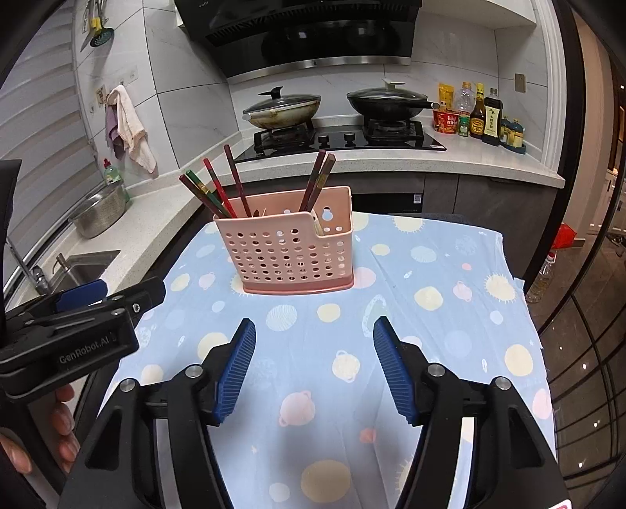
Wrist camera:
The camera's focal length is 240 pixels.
**Range to the spot at (373, 123)? Roughly is fine. Say it as you would aloud.**
Thirty-three inches

**Would you say the spot at (381, 372) sits under 20 inches away from the camera? Answer yes or no.**
Yes

**What depth would a depth sensor at the camera report for the spot at (372, 264)? Roughly is fine. Say it as you would aloud.**
Sixteen inches

**What distance is the spot at (492, 315) from the camera at? Roughly is fine. Say it as you would aloud.**
Eleven inches

**Distance of the spot at (398, 75) from the lens? Roughly is fine. Say it as you would aloud.**
Thirty-four inches

**The spot at (331, 200) is how far from the camera? Roughly is fine. Say it as you would aloud.**
Thirteen inches

